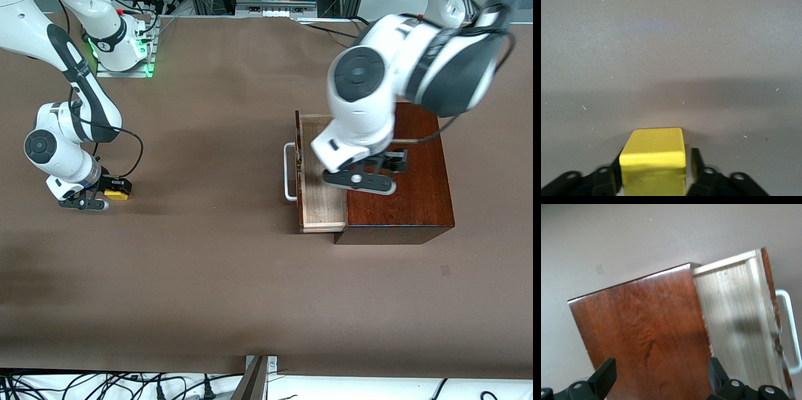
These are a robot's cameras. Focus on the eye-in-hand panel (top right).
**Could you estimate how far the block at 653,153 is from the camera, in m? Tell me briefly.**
Looking through the camera, the block at 653,153 is about 0.120 m away.

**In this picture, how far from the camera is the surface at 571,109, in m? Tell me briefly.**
Looking through the camera, the surface at 571,109 is about 0.161 m away.

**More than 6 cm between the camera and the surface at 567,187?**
Yes

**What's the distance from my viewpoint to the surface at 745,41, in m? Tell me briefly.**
From the lens, the surface at 745,41 is about 0.144 m away.

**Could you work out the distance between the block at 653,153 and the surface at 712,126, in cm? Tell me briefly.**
The distance of the block at 653,153 from the surface at 712,126 is about 7.1 cm.

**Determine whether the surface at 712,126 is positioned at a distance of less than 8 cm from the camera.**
No

